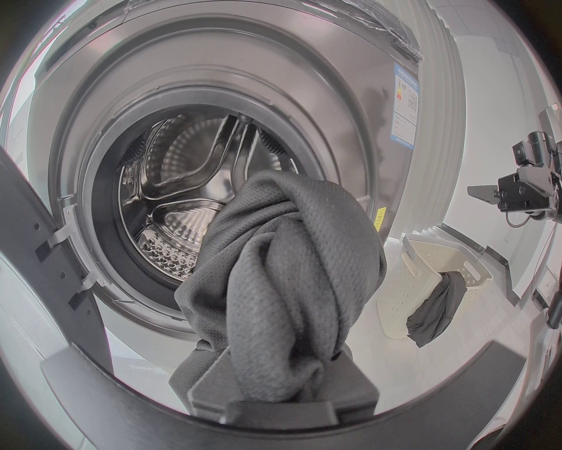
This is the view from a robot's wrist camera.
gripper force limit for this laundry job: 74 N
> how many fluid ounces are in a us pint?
there are 16 us fluid ounces in a us pint.
> Quick one: depth of the drum at (175, 194)? Give it in centimeters.
about 37.7 cm
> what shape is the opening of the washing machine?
round
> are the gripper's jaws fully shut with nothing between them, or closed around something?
closed around something
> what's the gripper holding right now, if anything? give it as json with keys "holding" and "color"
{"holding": "cloth", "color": "dark gray"}
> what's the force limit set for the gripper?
74 N
